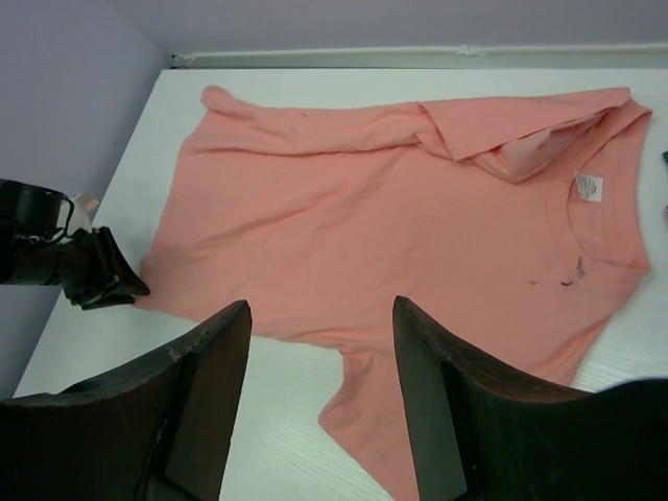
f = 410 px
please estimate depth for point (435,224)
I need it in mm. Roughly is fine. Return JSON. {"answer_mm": 472}
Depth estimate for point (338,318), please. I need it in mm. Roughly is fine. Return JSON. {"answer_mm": 484}
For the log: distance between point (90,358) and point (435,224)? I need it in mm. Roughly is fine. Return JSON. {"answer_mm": 581}
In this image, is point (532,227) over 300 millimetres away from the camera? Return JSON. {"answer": true}
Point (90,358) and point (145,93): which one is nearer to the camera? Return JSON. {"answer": "point (90,358)"}
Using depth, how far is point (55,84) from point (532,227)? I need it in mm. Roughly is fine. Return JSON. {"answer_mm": 781}
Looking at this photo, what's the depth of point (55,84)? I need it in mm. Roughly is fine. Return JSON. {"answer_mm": 697}
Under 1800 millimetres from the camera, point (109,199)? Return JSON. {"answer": true}
